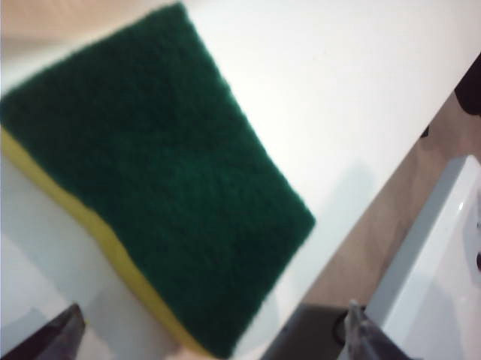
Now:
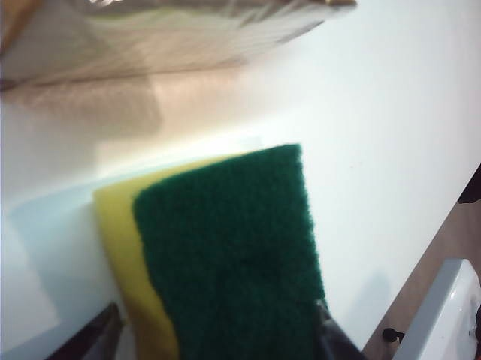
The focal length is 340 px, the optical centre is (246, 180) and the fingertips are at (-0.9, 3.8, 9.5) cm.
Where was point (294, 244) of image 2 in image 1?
[216, 112]
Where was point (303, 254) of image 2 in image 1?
[230, 118]
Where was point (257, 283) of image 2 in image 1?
[189, 159]
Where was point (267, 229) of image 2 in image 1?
[175, 103]
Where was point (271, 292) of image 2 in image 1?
[209, 163]
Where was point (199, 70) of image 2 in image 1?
out of view
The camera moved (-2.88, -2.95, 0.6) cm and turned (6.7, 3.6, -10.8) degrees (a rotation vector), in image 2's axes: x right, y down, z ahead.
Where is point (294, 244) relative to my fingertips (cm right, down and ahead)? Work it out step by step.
Same point in image 1: (216, 112)
Lens distortion: small
With the camera's turn undone = (216, 112) rotated by (-6.7, -3.6, 10.8) degrees = (205, 146)
Parallax in y = 146 − 244 = -98 px
Pixels from centre = 146 − 180 = -34 px
Depth = (focal length × move down − pixels from centre × move ahead) / parallax = (340 × (-2.95) − (-34) × 0.6) / (-98) = (-1003 − (-20.4)) / (-98) = -982.6 / (-98) = 10.0 cm
Right of the camera = (x − centre x) × depth / focal length = (294 − 246) × 10.0 / 340 = 1.4 cm
Down from the camera = (y − centre y) × depth / focal length = (244 − 180) × 10.0 / 340 = 1.9 cm
From the fingertips = (right, down, depth) − fingertips = (1.4, 1.9, 10.0) − (-0.9, 3.8, 9.5) = (2.3, -1.9, 0.5) cm
Between the fingers? maybe
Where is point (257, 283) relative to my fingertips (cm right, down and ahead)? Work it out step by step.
Same point in image 1: (189, 159)
Lens distortion: small
With the camera's turn undone = (189, 159) rotated by (-6.7, -3.6, 10.8) degrees = (168, 186)
Parallax in y = 186 − 283 = -97 px
Pixels from centre = 186 − 180 = 6 px
Depth = (focal length × move down − pixels from centre × move ahead) / parallax = (340 × (-2.95) − 6 × 0.6) / (-97) = (-1003 − 3.6) / (-97) = -1006.6 / (-97) = 10.4 cm
Right of the camera = (x − centre x) × depth / focal length = (257 − 246) × 10.4 / 340 = 0.3 cm
Down from the camera = (y − centre y) × depth / focal length = (283 − 180) × 10.4 / 340 = 3.2 cm
From the fingertips = (right, down, depth) − fingertips = (0.3, 3.2, 10.4) − (-0.9, 3.8, 9.5) = (1.2, -0.6, 0.9) cm
Between the fingers? maybe
